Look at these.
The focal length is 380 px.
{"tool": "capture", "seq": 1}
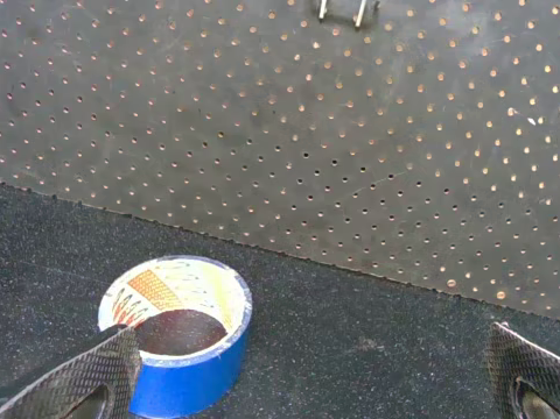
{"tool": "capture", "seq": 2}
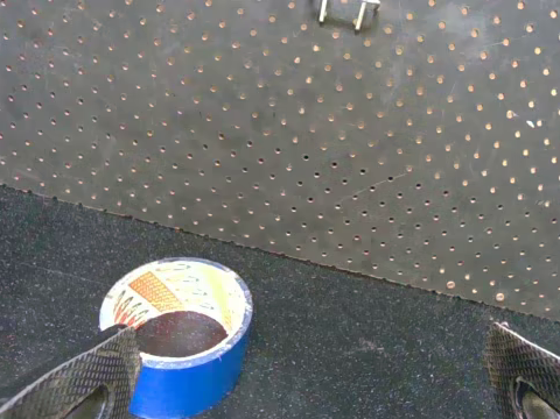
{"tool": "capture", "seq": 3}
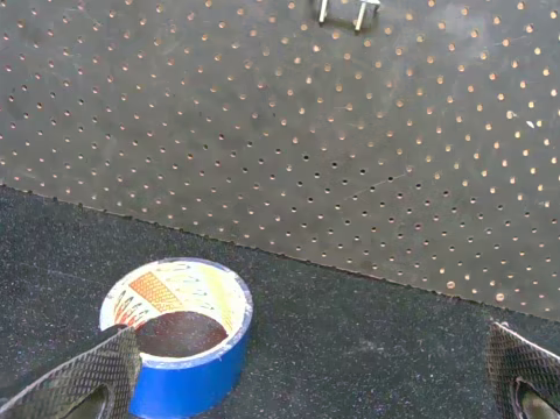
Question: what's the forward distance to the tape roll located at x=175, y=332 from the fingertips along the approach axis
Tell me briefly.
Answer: Roughly 12.7 cm.

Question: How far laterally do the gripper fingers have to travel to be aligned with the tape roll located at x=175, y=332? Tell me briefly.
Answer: Should be 10.2 cm left.

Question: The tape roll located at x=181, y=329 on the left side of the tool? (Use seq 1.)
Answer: Yes.

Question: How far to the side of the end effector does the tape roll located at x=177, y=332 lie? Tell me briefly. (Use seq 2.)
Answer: For the tape roll located at x=177, y=332: 10.1 cm left.

